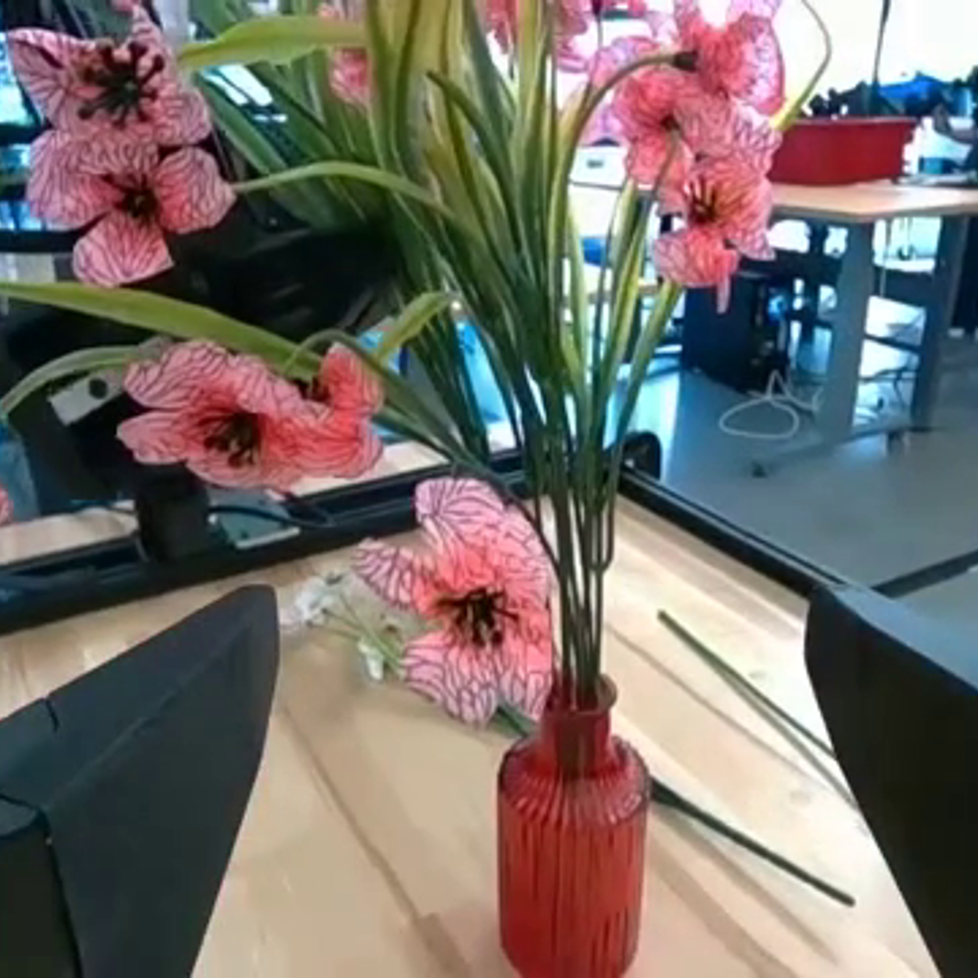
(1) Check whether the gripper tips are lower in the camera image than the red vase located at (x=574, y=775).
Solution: no
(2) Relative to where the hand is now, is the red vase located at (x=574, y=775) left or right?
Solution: right
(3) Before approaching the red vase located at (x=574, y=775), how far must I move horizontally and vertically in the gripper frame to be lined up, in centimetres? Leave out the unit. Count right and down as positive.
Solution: [2.3, 15.6]
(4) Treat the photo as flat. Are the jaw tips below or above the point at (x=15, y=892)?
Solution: above
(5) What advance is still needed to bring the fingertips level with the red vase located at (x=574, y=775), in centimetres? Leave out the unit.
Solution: 16.6
